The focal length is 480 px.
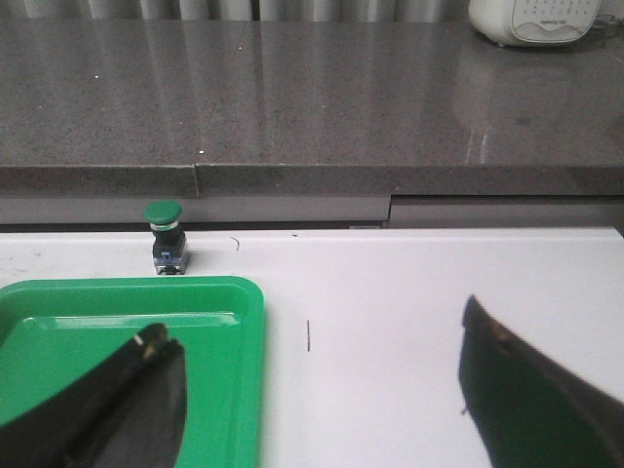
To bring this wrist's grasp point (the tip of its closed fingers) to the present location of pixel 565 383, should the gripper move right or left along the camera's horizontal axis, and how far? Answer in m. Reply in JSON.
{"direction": "right", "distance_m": 0.040}

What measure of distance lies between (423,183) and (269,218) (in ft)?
0.62

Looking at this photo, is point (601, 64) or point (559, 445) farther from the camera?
point (601, 64)

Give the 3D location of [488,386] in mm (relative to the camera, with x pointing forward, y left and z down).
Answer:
(98, -37, 33)

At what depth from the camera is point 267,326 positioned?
0.47 m

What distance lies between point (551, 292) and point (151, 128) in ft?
1.64

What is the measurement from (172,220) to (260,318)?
0.14 metres

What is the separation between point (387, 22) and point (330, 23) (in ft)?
0.41

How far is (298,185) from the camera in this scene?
549 millimetres

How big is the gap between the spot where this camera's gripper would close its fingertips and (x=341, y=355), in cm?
33.6

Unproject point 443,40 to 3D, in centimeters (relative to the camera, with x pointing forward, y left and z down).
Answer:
(93.7, -26.0, -35.3)

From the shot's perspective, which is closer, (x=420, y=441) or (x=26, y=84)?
(x=420, y=441)

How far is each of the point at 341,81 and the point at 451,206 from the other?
287mm

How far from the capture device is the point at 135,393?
3.53 inches

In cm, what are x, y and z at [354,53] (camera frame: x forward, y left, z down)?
(86.5, -8.1, -30.4)

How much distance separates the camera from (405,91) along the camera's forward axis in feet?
2.36

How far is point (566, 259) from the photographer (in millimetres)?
551

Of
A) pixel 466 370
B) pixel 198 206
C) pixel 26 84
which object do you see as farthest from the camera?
pixel 26 84

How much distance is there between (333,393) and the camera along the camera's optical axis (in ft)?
1.34

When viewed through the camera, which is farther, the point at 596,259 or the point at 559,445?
the point at 596,259

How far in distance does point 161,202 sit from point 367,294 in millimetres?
237

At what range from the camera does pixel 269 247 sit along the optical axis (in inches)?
22.24

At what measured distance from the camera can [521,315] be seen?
0.48 m

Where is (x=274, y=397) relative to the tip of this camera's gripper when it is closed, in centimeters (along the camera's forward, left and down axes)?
(28.7, 3.2, 11.4)

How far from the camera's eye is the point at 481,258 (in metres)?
0.55

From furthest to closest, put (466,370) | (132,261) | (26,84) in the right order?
(26,84) > (132,261) > (466,370)

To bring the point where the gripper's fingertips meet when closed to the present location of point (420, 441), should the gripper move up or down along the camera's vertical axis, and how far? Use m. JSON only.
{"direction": "down", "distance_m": 0.138}
